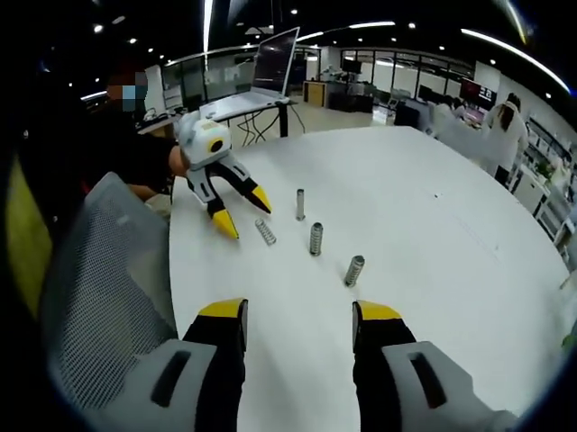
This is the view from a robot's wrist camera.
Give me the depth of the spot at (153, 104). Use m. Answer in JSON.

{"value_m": 3.565}

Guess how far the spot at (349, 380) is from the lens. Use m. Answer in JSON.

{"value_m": 0.150}

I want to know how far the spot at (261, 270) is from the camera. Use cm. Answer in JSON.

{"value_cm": 26.3}

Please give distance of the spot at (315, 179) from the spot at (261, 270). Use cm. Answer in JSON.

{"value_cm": 25.3}

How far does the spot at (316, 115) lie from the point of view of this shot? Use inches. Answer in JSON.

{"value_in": 143.0}

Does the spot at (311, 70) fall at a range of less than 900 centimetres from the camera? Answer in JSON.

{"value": true}

